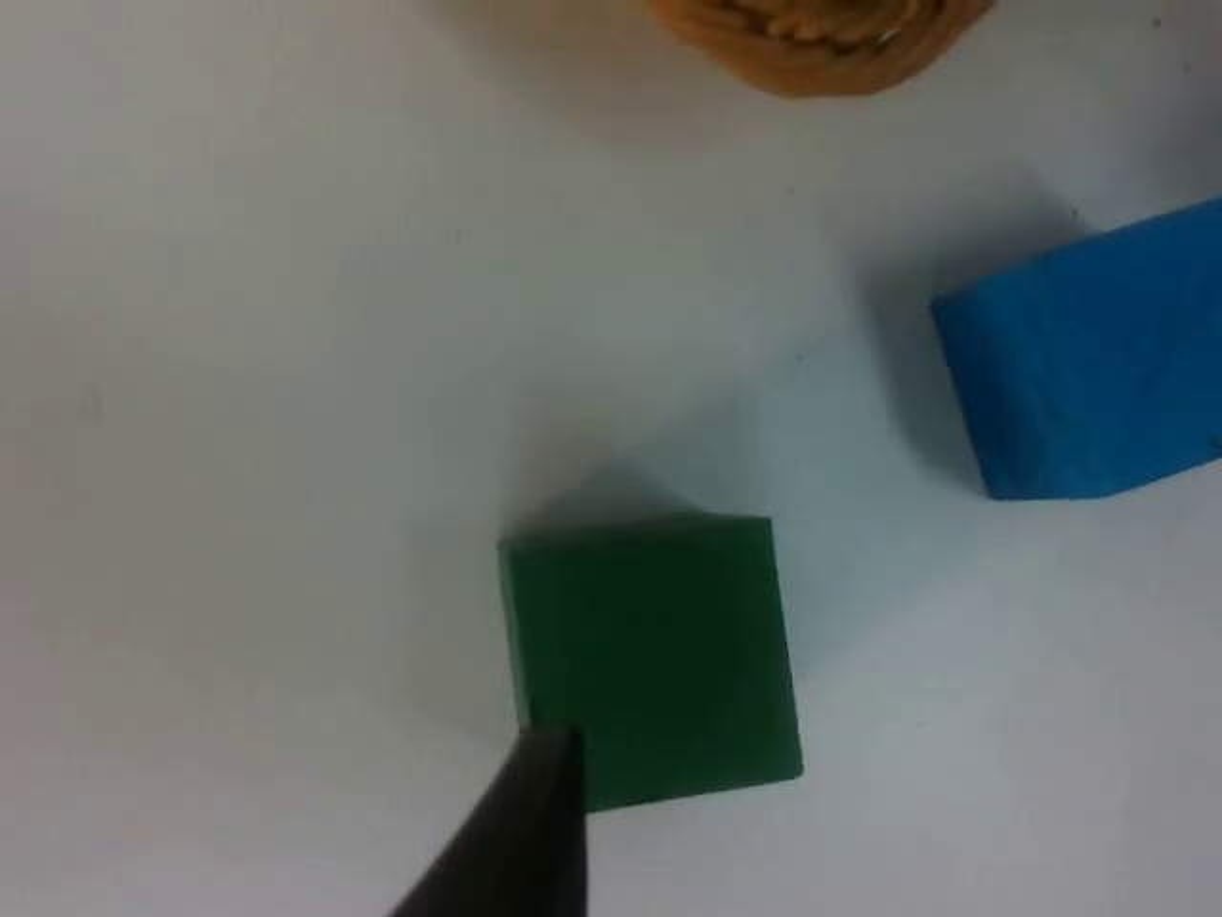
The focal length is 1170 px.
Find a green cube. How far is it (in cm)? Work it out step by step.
Location: (650, 650)
Endpoints: (632, 525), (668, 798)
Apparent span = √((668 − 632)² + (798 − 525)²) = 275 px
Physical span ≈ 5.0 cm
Distance from the camera = focal length × physical span / apparent span = 1170 × 5.0 / 275 = 21.3 cm
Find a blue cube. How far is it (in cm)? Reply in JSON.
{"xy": [1087, 354], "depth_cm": 23.0}
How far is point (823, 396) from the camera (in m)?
0.273
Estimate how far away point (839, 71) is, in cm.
20.9
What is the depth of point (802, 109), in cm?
27.6
